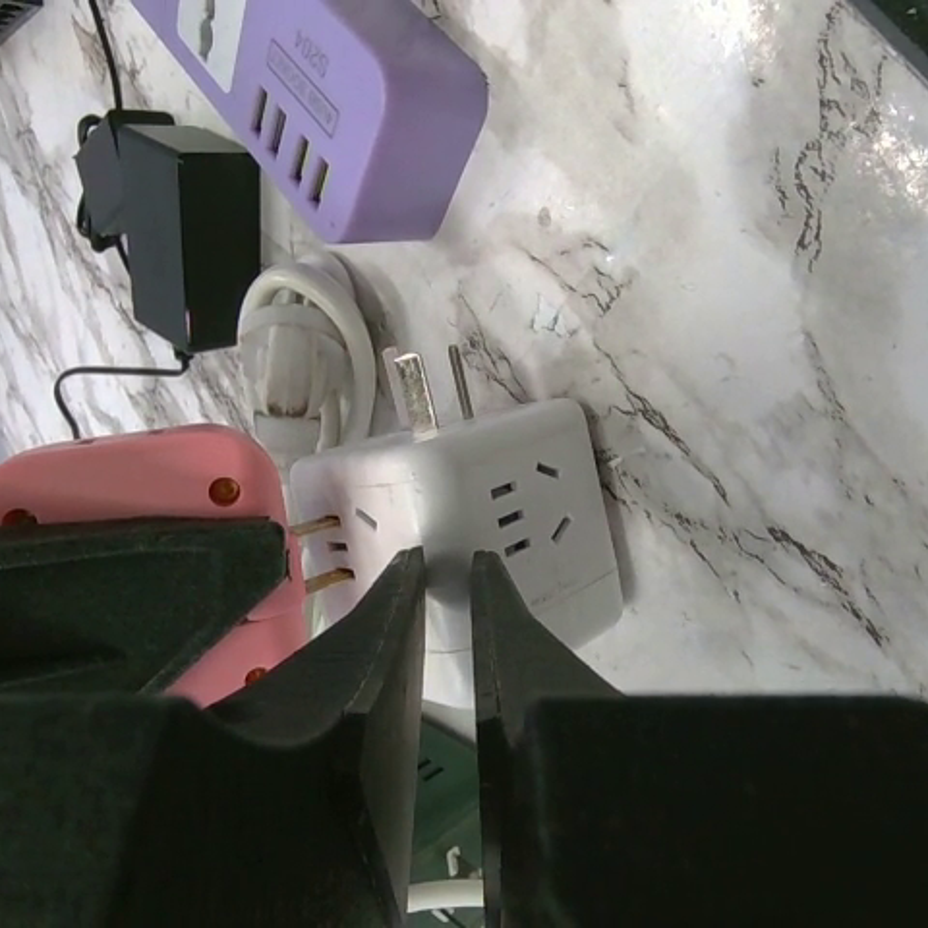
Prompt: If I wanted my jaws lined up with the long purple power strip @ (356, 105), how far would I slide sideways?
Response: 2.2 centimeters left

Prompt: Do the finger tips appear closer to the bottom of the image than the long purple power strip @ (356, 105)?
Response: Yes

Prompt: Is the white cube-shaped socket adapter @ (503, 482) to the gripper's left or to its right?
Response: Right

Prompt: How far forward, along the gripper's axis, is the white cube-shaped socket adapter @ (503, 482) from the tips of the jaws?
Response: 1.9 centimeters

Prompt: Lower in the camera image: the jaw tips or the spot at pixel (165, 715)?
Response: The spot at pixel (165, 715)

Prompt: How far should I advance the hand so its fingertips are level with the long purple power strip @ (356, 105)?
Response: 9.2 centimeters

